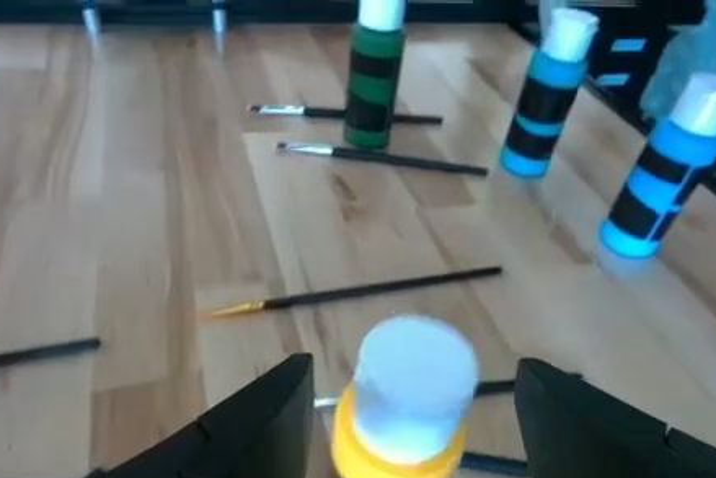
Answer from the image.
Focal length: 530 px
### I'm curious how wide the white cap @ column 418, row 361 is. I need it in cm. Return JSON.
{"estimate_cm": 2.5}

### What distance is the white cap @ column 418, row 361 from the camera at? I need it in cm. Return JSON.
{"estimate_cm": 11.6}

